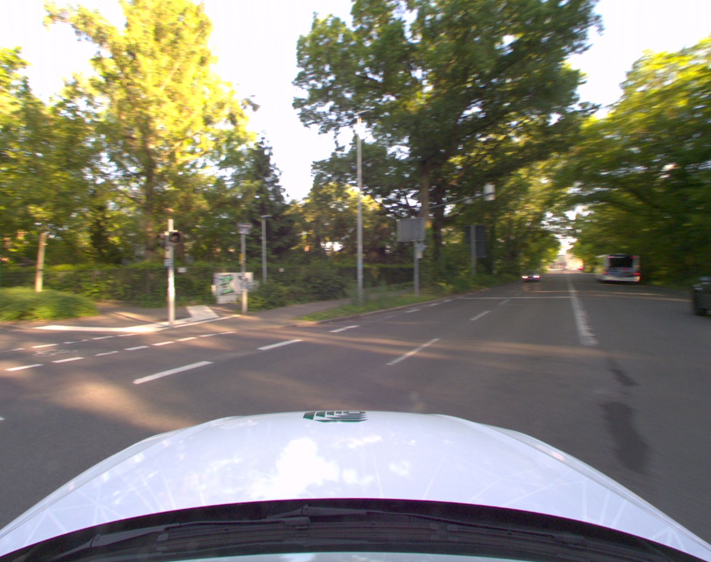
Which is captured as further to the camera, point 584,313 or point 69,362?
point 584,313

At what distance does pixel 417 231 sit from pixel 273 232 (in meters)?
9.74

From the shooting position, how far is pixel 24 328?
467 inches

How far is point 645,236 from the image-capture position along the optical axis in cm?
3798

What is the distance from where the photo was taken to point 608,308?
48.0 ft

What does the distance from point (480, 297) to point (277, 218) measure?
46.6 ft

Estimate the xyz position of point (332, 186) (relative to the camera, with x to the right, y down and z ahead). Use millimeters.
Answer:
(-1292, -4978, 20008)

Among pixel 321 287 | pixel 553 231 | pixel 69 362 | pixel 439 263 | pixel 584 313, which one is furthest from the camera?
pixel 553 231

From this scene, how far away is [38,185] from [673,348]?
18147 millimetres

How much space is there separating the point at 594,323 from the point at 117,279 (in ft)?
66.0

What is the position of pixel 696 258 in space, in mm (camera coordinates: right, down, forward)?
(24388, -1650, 29264)

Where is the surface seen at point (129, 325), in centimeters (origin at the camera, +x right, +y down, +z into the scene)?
(-757, 147, 1230)

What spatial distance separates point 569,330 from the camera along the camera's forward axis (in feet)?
31.6

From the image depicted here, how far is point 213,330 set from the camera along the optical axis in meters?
11.6

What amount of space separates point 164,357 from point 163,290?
10.9m

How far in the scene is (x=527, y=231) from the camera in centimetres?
5711

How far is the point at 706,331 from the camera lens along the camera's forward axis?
9.66 metres

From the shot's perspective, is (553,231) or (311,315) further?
(553,231)

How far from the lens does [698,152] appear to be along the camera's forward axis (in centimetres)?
2296

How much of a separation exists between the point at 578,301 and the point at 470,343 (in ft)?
40.2

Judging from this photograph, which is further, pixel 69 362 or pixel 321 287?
pixel 321 287

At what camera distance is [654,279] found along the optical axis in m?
37.6

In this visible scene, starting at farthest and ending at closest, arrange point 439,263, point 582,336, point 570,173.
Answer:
1. point 570,173
2. point 439,263
3. point 582,336
